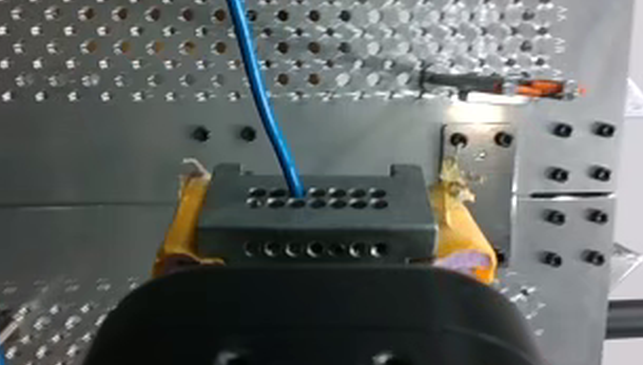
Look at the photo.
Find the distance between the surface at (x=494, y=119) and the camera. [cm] From where the picture was taken, the surface at (x=494, y=119) is about 42.3 centimeters away.
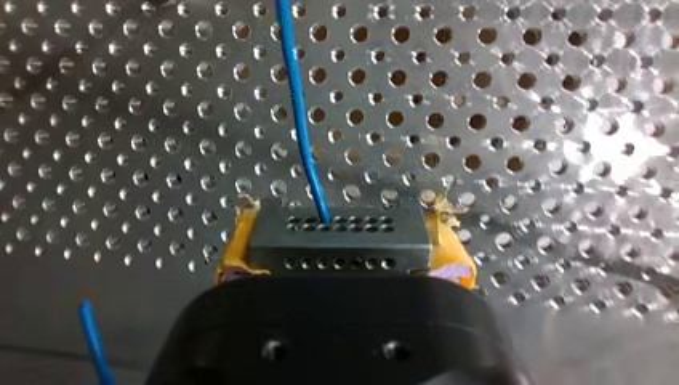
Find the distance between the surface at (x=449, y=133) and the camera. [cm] From where the picture was taken, the surface at (x=449, y=133) is about 23.8 centimeters away.
